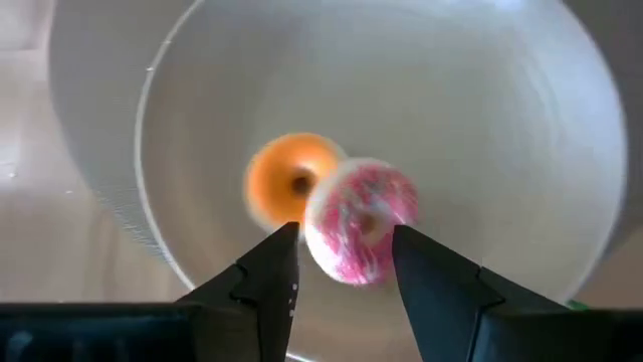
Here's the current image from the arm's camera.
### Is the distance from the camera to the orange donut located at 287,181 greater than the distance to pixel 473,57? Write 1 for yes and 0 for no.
0

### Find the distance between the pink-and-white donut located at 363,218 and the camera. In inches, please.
Approximately 4.5in.

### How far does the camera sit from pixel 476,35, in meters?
Approximately 0.168m.

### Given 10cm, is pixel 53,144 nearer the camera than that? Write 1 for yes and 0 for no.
0

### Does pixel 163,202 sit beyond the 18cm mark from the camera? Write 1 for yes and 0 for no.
0

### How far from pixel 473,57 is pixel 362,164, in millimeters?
Approximately 95mm.

